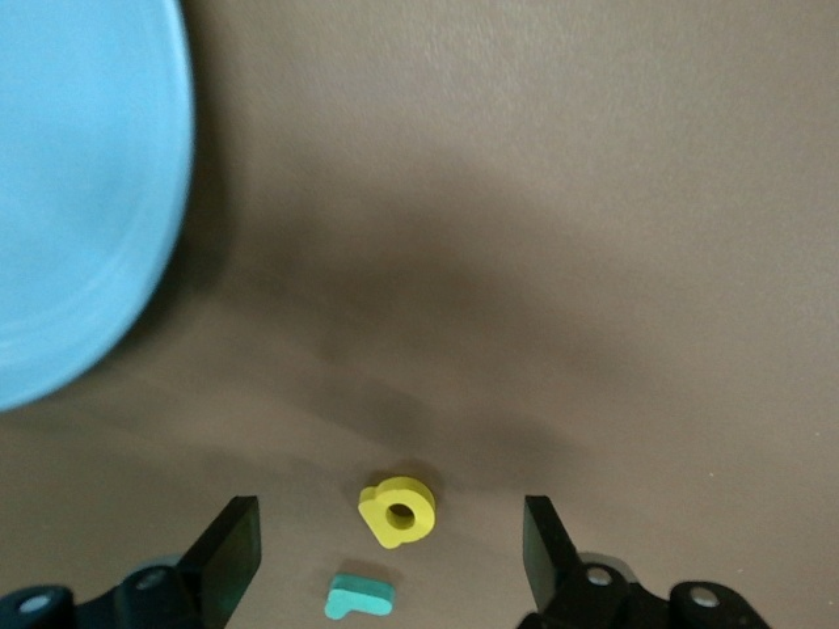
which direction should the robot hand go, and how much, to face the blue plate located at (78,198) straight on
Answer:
91 millimetres left; 99 millimetres up
